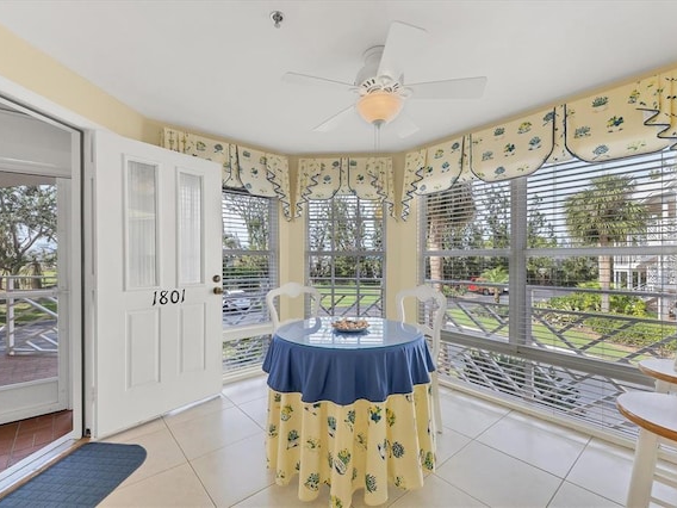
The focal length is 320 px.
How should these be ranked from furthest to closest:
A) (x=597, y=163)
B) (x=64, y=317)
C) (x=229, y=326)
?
1. (x=229, y=326)
2. (x=64, y=317)
3. (x=597, y=163)

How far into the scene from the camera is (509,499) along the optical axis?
5.58 ft

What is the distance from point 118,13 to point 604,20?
234 centimetres

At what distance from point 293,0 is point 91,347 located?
2.46 meters

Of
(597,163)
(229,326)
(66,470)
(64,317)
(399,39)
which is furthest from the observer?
(229,326)

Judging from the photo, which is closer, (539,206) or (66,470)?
(66,470)

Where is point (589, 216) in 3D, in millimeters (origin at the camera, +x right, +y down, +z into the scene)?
(1805, -270, 2339)

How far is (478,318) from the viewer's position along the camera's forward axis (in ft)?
9.79

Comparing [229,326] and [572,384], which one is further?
[229,326]

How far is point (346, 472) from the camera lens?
154 centimetres

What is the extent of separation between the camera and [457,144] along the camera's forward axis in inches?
115

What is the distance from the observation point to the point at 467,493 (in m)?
1.74

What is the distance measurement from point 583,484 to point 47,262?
13.2 ft

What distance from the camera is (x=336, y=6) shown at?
1475 mm

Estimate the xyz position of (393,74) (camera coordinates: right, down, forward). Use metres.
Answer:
(0.26, -0.85, 1.54)

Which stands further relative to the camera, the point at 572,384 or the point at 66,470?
the point at 572,384

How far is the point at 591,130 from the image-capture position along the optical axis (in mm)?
2187

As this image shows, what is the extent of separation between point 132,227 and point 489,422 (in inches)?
120

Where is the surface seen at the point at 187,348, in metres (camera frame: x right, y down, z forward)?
(-1.24, 0.78, 2.65)

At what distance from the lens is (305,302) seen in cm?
362

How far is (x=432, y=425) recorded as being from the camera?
5.95 ft

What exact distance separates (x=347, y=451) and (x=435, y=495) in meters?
0.60

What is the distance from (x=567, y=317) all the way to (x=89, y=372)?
347 cm
